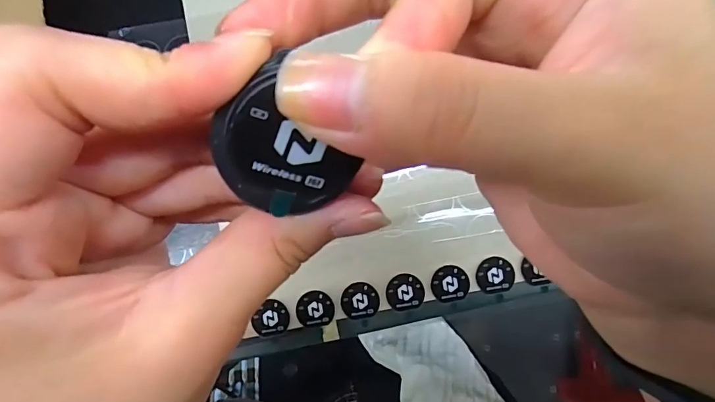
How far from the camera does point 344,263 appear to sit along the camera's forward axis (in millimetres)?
275

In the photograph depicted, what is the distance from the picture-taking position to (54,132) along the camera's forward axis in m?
0.067

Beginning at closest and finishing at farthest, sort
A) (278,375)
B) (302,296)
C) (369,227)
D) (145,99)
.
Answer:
(145,99) → (369,227) → (302,296) → (278,375)

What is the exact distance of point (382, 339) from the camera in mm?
397

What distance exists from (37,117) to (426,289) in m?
0.240

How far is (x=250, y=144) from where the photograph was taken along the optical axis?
0.078 m

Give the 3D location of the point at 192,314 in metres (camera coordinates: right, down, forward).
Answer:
(-0.031, 0.021, 0.082)

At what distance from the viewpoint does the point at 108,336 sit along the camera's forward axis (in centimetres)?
7.5

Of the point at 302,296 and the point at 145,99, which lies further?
the point at 302,296

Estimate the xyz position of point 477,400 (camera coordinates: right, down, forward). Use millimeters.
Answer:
(99, 164, 356)

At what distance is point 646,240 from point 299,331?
0.766 ft

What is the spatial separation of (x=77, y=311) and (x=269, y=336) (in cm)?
21.3

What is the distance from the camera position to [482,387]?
0.371m

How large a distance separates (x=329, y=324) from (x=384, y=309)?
3.6cm

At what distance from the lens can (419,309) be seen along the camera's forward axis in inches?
10.87

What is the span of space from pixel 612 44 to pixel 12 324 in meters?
0.107

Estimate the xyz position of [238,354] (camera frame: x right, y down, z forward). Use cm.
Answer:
(-7.4, 9.5, 26.7)

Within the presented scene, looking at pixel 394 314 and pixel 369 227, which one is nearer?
pixel 369 227

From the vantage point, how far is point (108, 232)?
0.087m

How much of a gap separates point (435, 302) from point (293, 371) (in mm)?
173

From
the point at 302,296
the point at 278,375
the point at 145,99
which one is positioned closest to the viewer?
the point at 145,99

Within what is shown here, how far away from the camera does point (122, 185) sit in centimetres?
8.4
